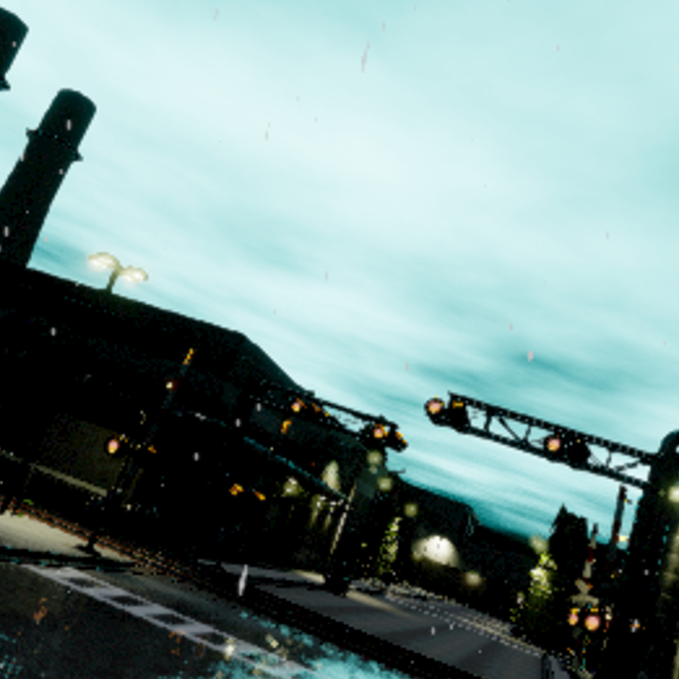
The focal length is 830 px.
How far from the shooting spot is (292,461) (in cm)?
5708

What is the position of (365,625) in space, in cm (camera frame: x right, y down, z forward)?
(149, 1425, 4293)

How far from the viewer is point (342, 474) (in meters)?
70.4

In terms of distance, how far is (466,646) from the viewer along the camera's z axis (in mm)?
54150

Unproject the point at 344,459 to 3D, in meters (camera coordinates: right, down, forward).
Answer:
(0.71, 9.80, 69.31)

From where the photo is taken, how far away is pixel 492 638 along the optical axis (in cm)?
7472

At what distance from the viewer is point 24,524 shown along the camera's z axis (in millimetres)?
30579

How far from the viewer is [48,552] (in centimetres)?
2571

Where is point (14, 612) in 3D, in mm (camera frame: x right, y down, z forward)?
(-6486, 5496, 17742)

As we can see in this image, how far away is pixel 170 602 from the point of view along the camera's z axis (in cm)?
2687

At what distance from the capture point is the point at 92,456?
38.0m

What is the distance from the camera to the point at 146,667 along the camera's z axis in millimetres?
17223
